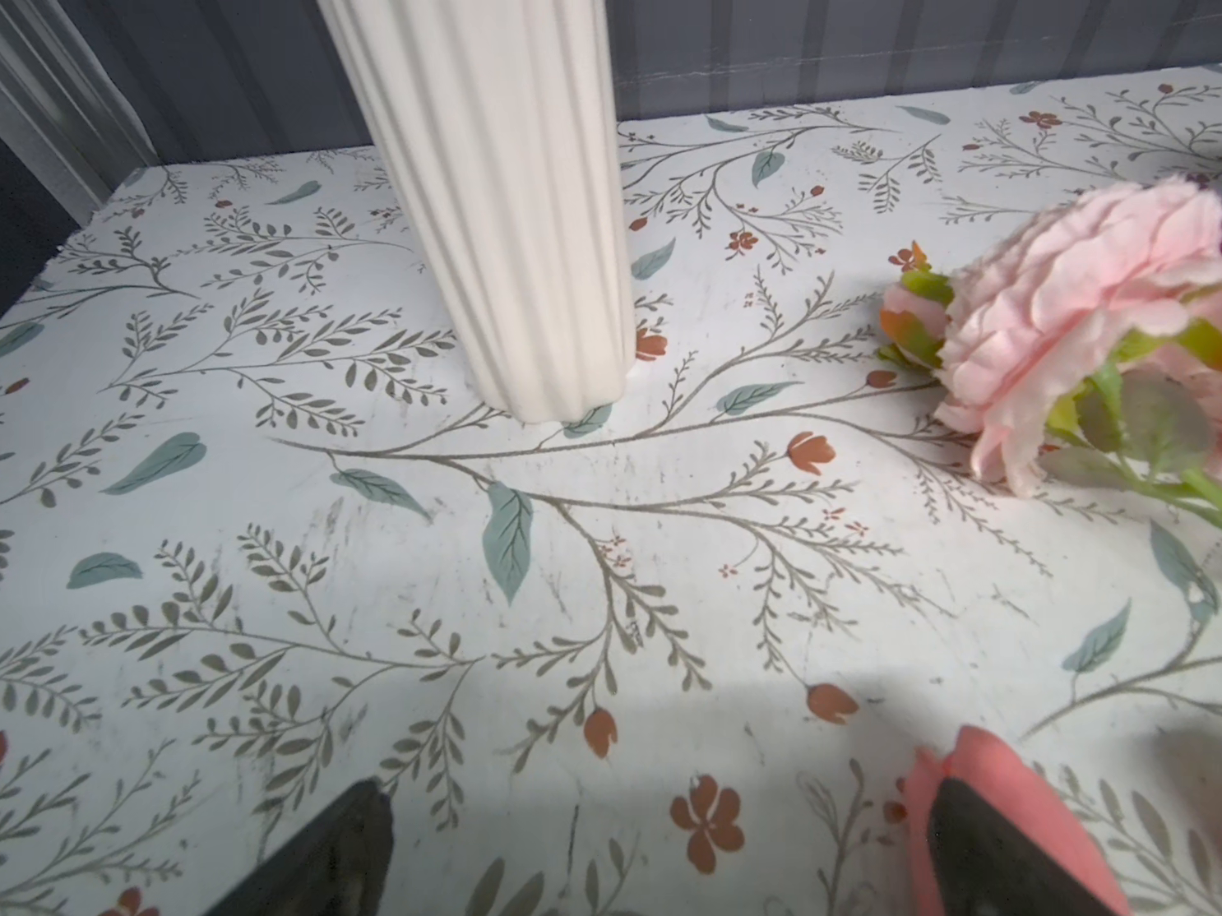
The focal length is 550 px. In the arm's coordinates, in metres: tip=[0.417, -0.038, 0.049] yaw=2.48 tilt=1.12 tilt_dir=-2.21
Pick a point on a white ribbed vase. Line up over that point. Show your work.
White ribbed vase: pixel (516, 215)
Where the gripper would land: (663, 835)
Offset right in the image: about -0.030 m
Offset up in the image: about 0.112 m
Image right, in the arm's axes = (cos(yaw), sin(yaw)) = (cos(2.48), sin(2.48)) = (-0.789, 0.614)
Image up, in the arm's axes = (-sin(yaw), cos(yaw)) = (-0.614, -0.789)
Move = offset right * image right + offset up * image up = -0.030 * (-0.789, 0.614) + 0.112 * (-0.614, -0.789) = (-0.045, -0.107) m
New position = tip + move = (0.417, -0.038) + (-0.045, -0.107) = (0.372, -0.145) m
Length of the move = sqrt((-0.045)^2 + (-0.107)^2) = 0.116 m
Already lined up (within 0.02 m)? 0.116 >= 0.02, so no
